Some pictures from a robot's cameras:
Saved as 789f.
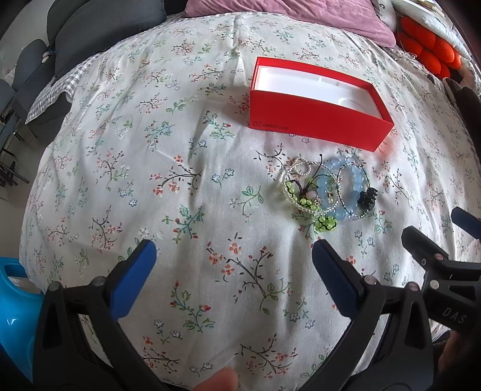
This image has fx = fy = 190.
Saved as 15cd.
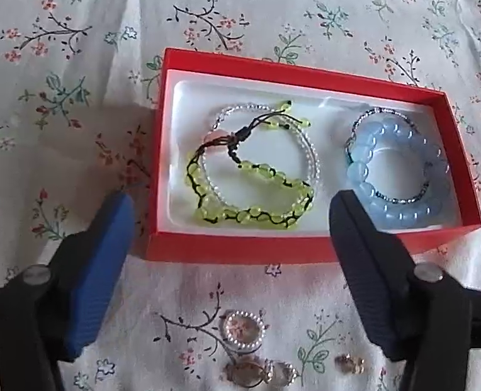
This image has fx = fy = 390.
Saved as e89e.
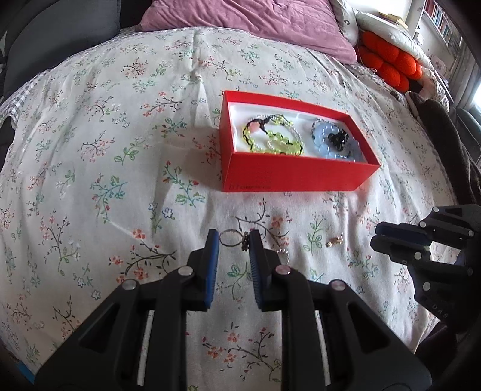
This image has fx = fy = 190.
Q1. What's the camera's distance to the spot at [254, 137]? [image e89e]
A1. In camera coordinates, the spot at [254, 137] has a depth of 16.4 centimetres.

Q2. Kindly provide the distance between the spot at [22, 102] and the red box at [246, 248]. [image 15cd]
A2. The Euclidean distance from the spot at [22, 102] to the red box at [246, 248] measures 14.7 centimetres.

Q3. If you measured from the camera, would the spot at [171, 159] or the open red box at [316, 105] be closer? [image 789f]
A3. Comparing the spot at [171, 159] and the open red box at [316, 105], the smaller distance from the camera belongs to the open red box at [316, 105].

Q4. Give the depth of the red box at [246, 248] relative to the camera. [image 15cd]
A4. Measured from the camera, the red box at [246, 248] is 17.0 centimetres away.

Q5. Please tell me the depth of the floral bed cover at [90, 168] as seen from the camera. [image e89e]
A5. The depth of the floral bed cover at [90, 168] is 16.1 centimetres.

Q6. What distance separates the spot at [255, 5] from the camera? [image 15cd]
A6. From the lens, the spot at [255, 5] is about 26.2 centimetres away.

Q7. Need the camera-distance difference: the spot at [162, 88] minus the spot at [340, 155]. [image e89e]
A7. Measured from the camera, the spot at [162, 88] sits behind the spot at [340, 155] by 5.1 centimetres.

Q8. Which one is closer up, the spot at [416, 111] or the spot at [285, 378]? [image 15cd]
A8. The spot at [416, 111] and the spot at [285, 378] differ in depth, and the closer of them is the spot at [285, 378].

